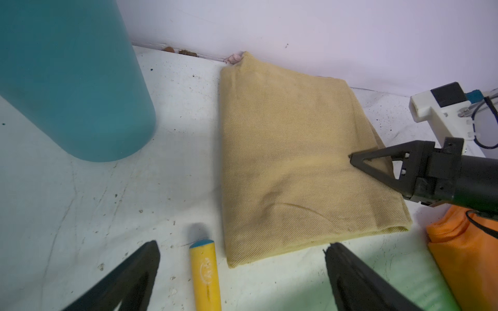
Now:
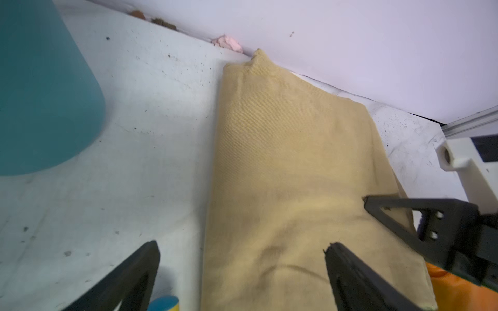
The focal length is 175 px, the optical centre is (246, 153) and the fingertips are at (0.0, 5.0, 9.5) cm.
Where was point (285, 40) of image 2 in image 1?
[282, 50]
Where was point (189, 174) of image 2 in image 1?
[214, 159]
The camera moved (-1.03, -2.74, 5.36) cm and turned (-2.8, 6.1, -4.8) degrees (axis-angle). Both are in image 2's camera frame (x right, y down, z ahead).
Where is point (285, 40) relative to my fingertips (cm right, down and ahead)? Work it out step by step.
In image 1: (282, 50)
Lens distortion: small, but non-square pixels can throw off triangulation
Estimated depth: about 25.0 cm
Right of the camera: about 5.5 cm
Down from the camera: about -15.1 cm
Offset = (right, down, depth) - fingertips = (5.5, -15.1, 25.0) - (0.0, 5.0, 9.5) = (5.5, -20.1, 15.5) cm
If I closed now, would that point be between the fingertips? no
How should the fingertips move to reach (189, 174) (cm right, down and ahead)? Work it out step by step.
In image 1: (214, 159)
Lens distortion: small
With the camera's turn undone = (214, 159) rotated by (2.8, -6.1, 4.8) degrees = (194, 147)
Disparity in y = 147 - 174 = -27 px
Pixels from centre = 147 - 153 = -6 px
Depth = (focal length * move down - pixels from centre * move ahead) / disparity = (175 * (-2.74) - (-6) * 5.36) / (-27) = (-479.5 - (-32.16)) / (-27) = -447.34 / (-27) = 16.6 cm
Right of the camera: about -5.4 cm
Down from the camera: about 1.8 cm
Offset = (right, down, depth) - fingertips = (-5.4, 1.8, 16.6) - (0.0, 5.0, 9.5) = (-5.4, -3.2, 7.1) cm
If I closed now, would that point be between the fingertips? no
